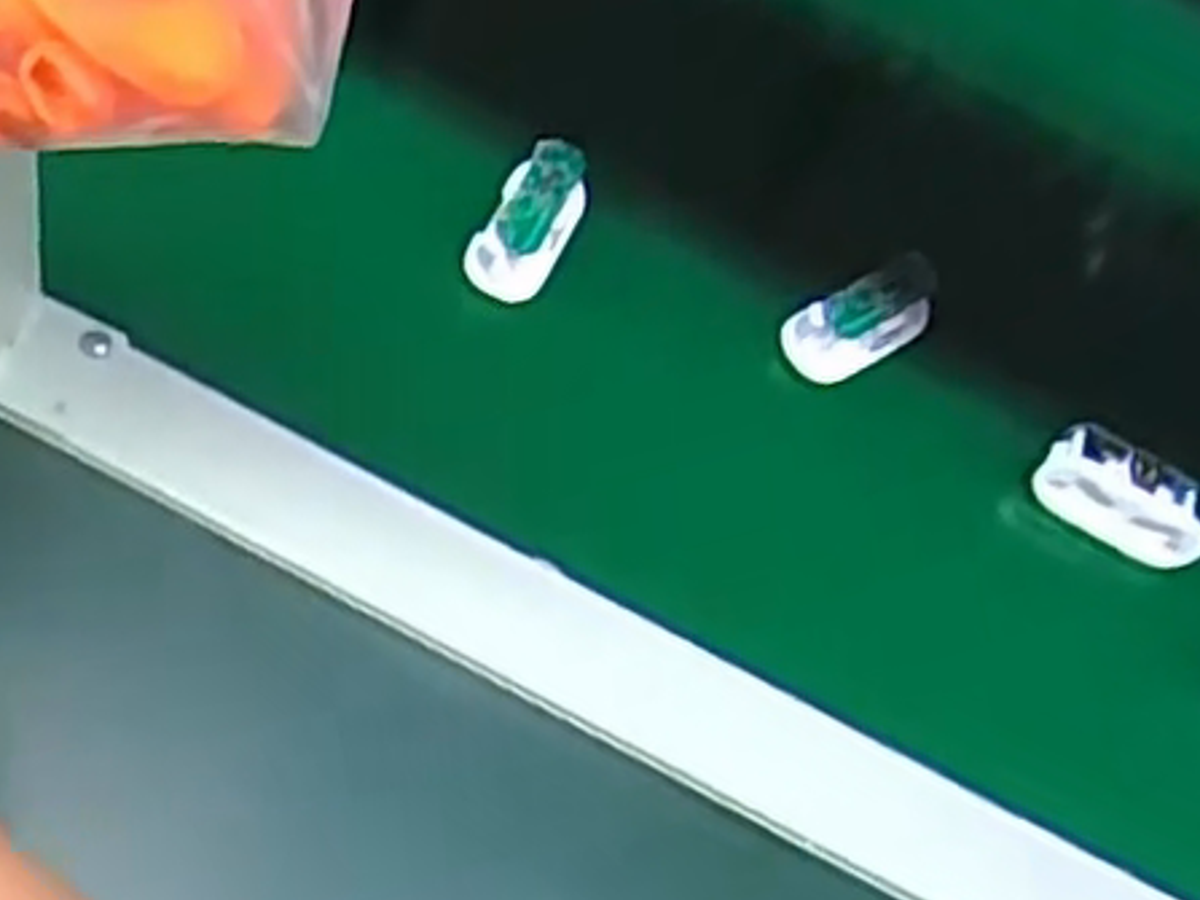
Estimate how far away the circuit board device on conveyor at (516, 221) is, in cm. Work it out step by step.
Edges: (576, 145), (487, 297)
Real size ≈ 6.0 cm
Size in the image = √((576 − 487)² + (297 − 145)²) = 176 px
Focal length ≈ 1720 px
Distance = focal length × real size / size in the image = 1720 × 6.0 / 176 = 58.6 cm
